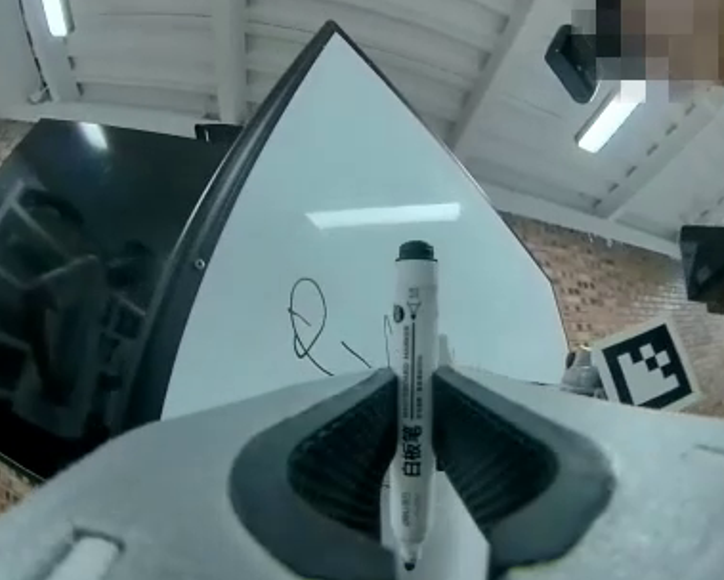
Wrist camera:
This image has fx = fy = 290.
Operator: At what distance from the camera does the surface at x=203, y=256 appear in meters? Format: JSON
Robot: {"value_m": 0.15}
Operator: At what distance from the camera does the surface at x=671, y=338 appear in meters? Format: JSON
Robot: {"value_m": 0.13}
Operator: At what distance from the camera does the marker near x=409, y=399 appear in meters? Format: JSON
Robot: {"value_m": 0.10}
